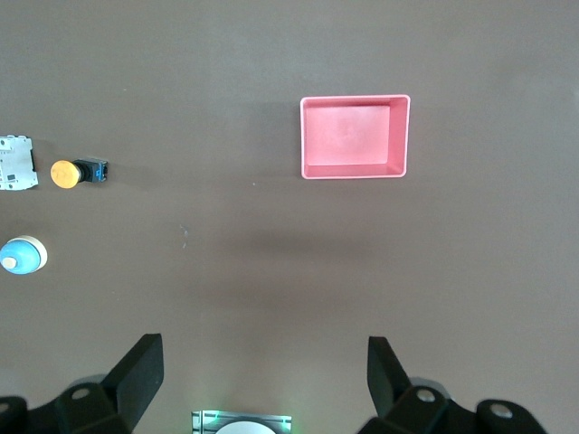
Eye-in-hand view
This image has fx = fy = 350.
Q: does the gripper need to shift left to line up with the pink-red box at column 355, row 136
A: no
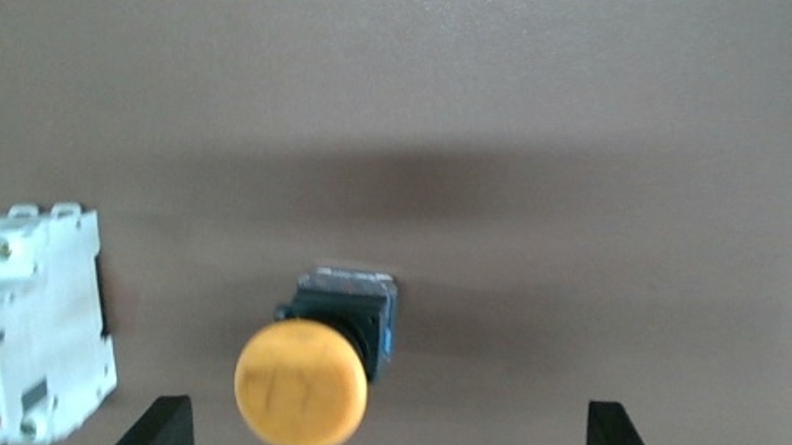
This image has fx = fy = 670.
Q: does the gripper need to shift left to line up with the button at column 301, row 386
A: yes
